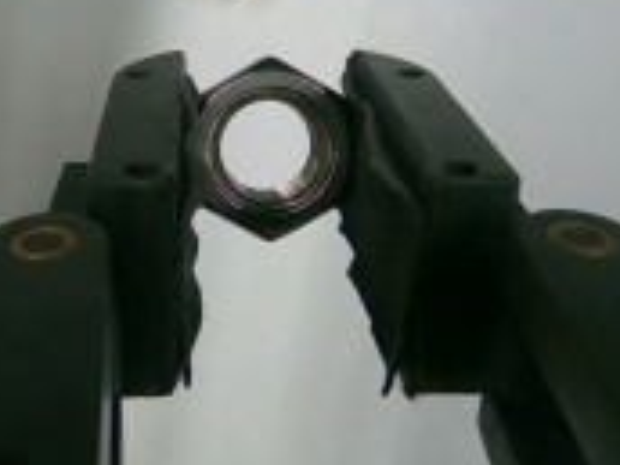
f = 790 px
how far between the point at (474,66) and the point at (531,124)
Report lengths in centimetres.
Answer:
2.4
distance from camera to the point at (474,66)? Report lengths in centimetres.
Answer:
22.0
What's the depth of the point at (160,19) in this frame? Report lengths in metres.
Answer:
0.202
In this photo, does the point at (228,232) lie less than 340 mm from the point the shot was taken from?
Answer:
yes
